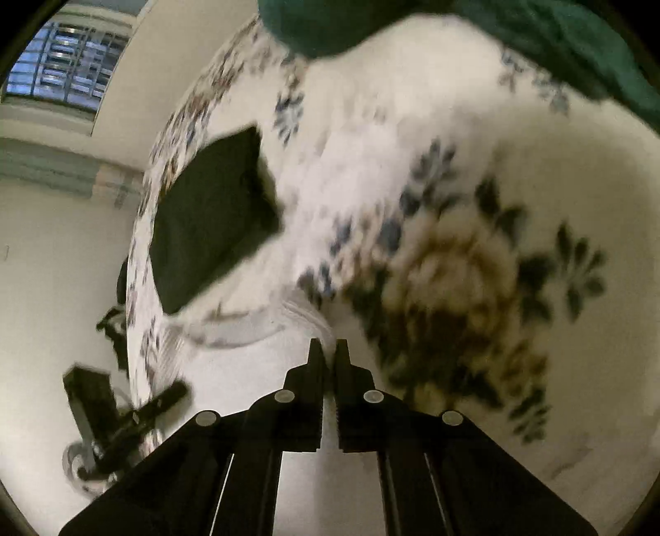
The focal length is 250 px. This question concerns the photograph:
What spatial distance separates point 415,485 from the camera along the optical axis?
41mm

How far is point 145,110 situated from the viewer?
782 mm

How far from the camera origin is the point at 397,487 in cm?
4.1

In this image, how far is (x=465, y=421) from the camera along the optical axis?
0.060 m

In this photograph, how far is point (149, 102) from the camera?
754 millimetres

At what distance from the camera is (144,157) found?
1.028 metres

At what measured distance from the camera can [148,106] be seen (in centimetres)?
77.0

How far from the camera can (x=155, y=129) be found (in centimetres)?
90.2

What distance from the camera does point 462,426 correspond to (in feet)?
0.191
